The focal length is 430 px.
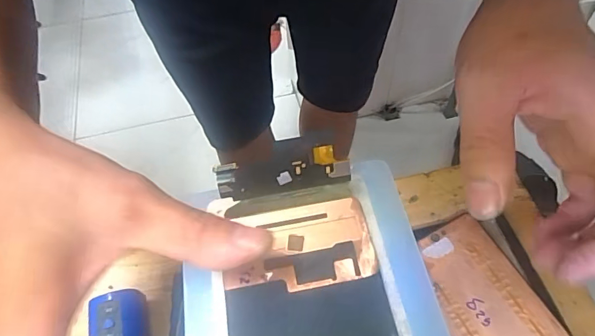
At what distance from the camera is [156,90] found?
151.9 centimetres

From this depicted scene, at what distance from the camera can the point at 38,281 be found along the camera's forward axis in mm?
155

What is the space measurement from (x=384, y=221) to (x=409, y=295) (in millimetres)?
36

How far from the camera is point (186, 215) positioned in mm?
176

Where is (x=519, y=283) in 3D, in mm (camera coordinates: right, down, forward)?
(155, 81, 295)

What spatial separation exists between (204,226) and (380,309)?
0.082 meters

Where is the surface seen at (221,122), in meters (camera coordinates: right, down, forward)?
(-0.128, -0.076, 0.724)

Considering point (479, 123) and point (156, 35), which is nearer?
point (479, 123)

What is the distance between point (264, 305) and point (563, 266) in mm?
124

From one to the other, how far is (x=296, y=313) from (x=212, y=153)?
1.208m

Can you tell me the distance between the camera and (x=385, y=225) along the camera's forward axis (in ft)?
0.662

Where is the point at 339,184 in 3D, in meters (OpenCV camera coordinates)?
(0.020, 0.008, 0.204)

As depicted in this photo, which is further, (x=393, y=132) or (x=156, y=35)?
(x=393, y=132)

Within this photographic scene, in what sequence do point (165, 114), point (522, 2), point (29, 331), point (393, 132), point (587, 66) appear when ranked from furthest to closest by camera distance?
point (165, 114)
point (393, 132)
point (522, 2)
point (587, 66)
point (29, 331)

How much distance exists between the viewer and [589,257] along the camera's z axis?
162 millimetres

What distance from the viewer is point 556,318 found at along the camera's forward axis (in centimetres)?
28.0

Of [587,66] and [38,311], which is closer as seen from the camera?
[38,311]

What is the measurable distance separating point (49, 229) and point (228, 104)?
56.2cm

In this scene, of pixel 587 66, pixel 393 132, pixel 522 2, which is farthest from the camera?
pixel 393 132

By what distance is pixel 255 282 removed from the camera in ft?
0.621

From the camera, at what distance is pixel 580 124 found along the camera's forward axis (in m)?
0.172

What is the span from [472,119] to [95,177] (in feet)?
0.541

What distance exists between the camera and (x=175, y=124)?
1.321 meters
